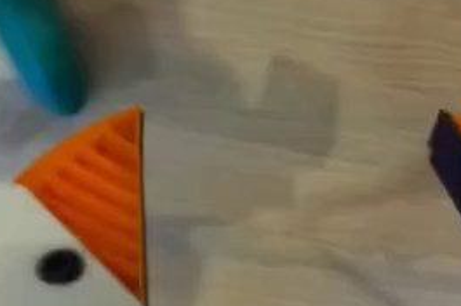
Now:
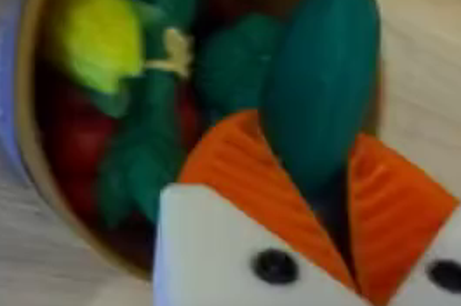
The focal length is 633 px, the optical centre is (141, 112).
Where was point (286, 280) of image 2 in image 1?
on the gripper
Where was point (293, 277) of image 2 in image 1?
on the gripper
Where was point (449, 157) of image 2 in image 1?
out of view
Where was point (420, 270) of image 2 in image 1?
on the gripper
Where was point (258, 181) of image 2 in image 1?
on the gripper
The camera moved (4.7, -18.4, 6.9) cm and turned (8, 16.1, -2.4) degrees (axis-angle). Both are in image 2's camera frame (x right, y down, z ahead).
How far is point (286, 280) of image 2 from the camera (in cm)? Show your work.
Same point in image 1: it moves with the camera, so can't triangulate
Depth by eye ≈ 11.2 cm
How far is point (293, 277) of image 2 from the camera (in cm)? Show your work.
Same point in image 1: it moves with the camera, so can't triangulate
Depth by eye ≈ 11.3 cm
